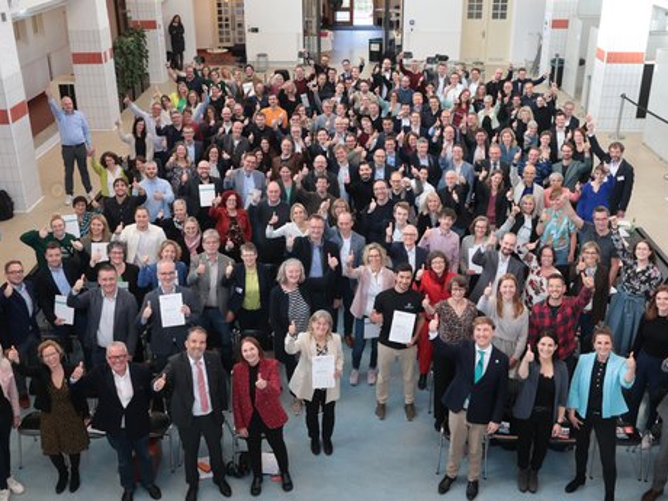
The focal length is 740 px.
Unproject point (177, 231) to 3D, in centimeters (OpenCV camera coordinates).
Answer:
(-173, -21, 811)

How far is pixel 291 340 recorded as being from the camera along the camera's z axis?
243 inches

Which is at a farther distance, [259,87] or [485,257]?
[259,87]

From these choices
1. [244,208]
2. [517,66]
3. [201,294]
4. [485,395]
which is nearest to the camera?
[485,395]

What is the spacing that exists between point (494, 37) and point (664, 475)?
1934cm

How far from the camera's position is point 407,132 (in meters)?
10.8

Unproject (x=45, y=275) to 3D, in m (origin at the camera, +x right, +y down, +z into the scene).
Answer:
(-2.74, 0.23, 6.96)

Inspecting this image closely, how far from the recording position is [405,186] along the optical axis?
8443mm

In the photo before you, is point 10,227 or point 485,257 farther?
point 10,227

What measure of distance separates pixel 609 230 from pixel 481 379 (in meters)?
2.77

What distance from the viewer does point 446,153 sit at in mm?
9775

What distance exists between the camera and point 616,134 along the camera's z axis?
1572 centimetres

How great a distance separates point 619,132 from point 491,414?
11874 mm

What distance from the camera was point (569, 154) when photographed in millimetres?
9323

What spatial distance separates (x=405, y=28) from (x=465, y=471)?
61.1ft

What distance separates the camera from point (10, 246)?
10.7 meters

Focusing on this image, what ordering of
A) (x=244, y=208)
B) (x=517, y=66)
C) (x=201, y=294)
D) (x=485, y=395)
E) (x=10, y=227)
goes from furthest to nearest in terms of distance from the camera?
(x=517, y=66), (x=10, y=227), (x=244, y=208), (x=201, y=294), (x=485, y=395)

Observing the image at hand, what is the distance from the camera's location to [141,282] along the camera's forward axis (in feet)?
23.7

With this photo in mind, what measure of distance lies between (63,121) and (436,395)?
798 centimetres

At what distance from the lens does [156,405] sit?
673cm

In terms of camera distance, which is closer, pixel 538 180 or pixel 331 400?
pixel 331 400

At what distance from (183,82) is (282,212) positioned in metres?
6.64

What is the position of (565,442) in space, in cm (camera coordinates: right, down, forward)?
(193, 160, 613)
